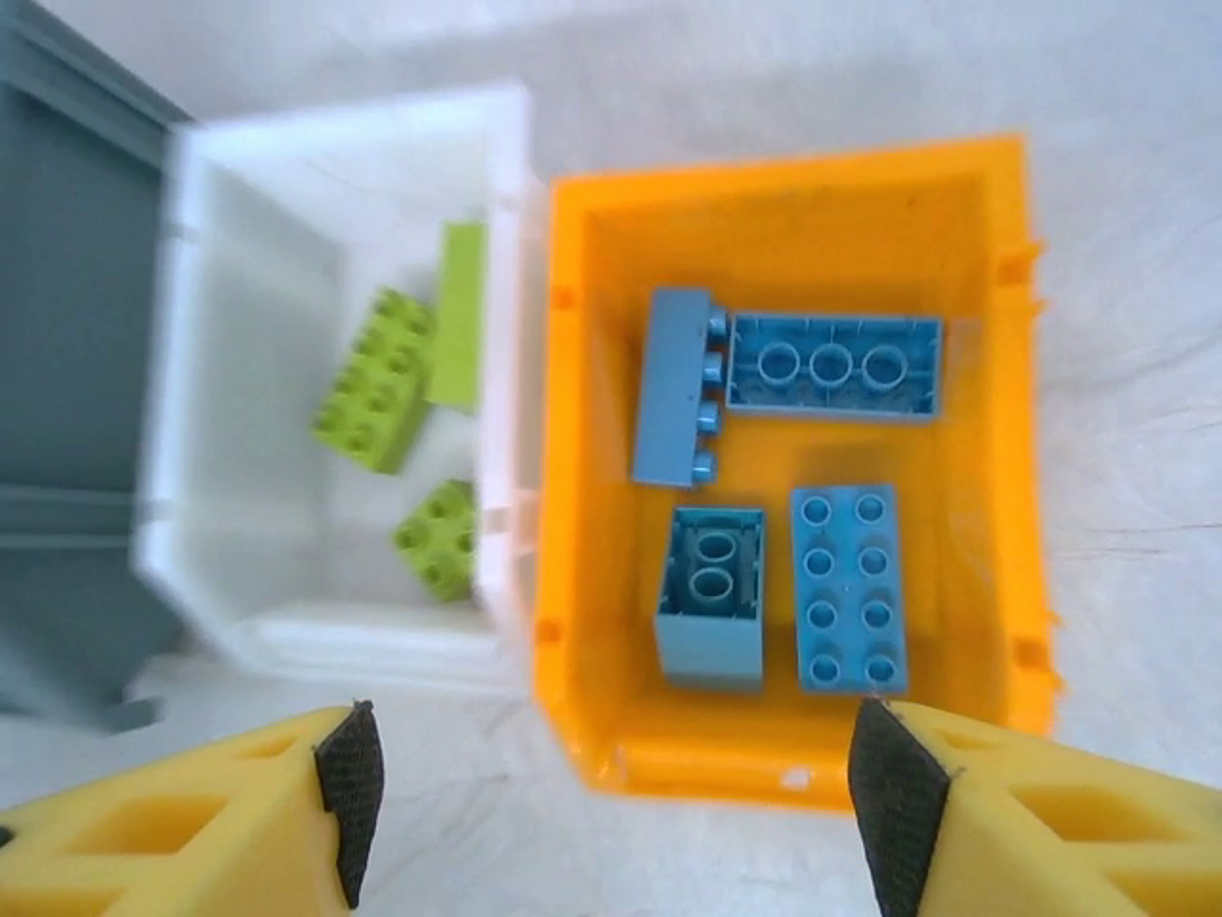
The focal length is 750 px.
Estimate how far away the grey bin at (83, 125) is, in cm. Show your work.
Real span: about 22.7 cm
Opposite edges: (92, 46), (92, 725)
Span in the image = 725 - 46 = 679 px
Depth = focal length * real span / span in the image = 750 * 22.7 / 679 = 25.1 cm
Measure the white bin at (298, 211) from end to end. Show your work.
Real span: about 18.3 cm
Opposite edges: (328, 672), (358, 106)
Span in the image = sqrt((358 - 328)^2 + (672 - 106)^2) = 567 px
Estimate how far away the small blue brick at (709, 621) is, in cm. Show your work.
Real span: about 5.7 cm
Opposite edges: (708, 686), (711, 509)
Span in the image = sqrt((711 - 708)^2 + (686 - 509)^2) = 177 px
Depth = focal length * real span / span in the image = 750 * 5.7 / 177 = 24.2 cm
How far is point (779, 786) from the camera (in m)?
0.214
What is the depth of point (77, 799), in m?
0.068
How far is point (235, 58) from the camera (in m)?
0.338
